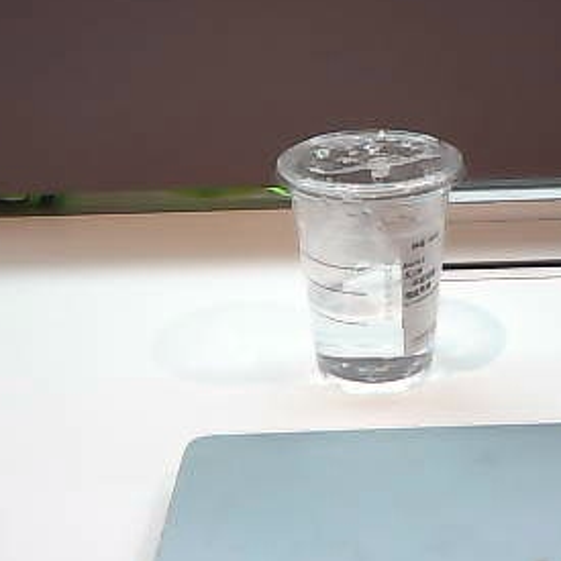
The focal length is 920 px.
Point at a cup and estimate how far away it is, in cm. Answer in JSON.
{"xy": [370, 190], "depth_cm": 44.5}
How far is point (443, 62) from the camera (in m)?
0.718
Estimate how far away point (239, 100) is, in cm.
73.6
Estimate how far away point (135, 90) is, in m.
0.735
